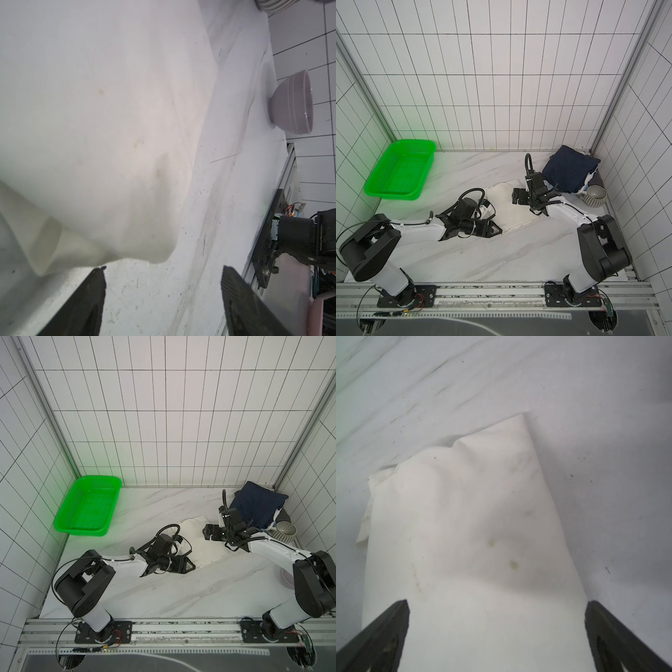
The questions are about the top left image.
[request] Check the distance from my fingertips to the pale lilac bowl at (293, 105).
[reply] I'd put it at 15.3 inches.
